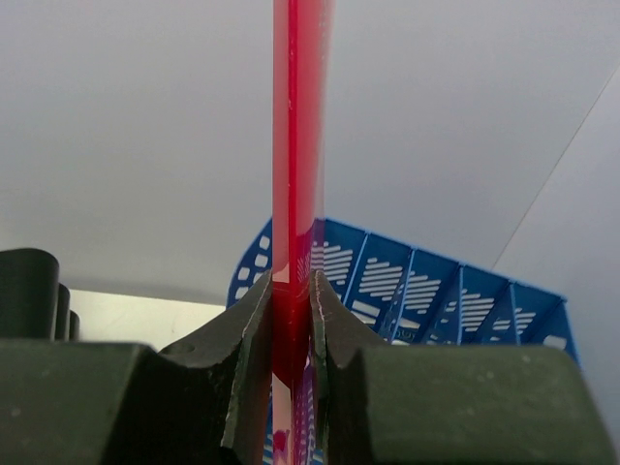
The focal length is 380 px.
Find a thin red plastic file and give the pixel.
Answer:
[295, 116]

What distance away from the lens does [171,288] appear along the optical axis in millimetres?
679

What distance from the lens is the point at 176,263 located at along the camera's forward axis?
2.111 feet

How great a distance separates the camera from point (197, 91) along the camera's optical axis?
1.519 feet

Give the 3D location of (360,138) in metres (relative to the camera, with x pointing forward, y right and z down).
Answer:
(0.497, 0.066, -0.131)

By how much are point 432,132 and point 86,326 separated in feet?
2.003

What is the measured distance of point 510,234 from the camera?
591mm

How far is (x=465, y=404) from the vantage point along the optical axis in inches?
1.22

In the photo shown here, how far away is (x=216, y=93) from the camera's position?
1.524ft

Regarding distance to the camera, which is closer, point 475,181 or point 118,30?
point 118,30

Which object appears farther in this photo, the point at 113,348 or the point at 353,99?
the point at 353,99

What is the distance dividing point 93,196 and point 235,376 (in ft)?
1.941

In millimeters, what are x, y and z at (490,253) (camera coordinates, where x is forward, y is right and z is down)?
(617, 295, 25)

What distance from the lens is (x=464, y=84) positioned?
452mm

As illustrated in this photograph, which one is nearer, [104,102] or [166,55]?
[166,55]

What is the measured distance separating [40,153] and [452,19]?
551 mm

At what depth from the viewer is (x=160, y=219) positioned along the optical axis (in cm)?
58.5

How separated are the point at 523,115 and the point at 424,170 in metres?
0.136
